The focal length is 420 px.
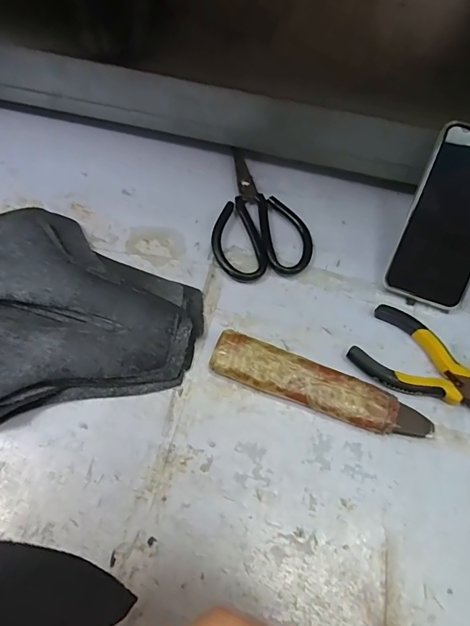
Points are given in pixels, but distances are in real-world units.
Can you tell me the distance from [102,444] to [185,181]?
0.932ft

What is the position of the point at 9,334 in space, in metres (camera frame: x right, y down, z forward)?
(-0.188, 0.018, 0.350)

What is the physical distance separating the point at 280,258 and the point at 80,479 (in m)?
0.266

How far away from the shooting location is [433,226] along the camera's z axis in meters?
0.400

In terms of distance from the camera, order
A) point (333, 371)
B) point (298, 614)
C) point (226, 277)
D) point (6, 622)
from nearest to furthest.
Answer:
point (6, 622)
point (298, 614)
point (333, 371)
point (226, 277)

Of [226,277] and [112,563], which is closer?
[112,563]

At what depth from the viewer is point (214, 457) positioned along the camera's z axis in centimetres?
34.2

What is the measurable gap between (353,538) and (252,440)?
10.2 centimetres

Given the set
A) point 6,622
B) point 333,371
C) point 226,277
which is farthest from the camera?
point 226,277

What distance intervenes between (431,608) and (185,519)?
0.606ft

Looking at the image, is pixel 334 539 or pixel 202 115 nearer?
pixel 334 539

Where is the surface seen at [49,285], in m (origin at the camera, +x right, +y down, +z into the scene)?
(-0.168, -0.025, 0.380)

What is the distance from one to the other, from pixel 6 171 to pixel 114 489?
14.10 inches

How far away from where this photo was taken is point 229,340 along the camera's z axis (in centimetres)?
37.0

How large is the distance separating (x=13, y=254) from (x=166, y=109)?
21.6 cm

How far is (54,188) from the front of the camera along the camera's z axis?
0.458 metres

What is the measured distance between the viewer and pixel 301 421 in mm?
357

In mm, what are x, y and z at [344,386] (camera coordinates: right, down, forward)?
(92, 61, 357)

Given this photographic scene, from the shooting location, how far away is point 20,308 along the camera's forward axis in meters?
0.382

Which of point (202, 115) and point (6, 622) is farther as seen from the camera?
point (202, 115)

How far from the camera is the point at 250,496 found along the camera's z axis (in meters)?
0.331

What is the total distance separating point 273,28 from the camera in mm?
472

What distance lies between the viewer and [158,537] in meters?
0.314
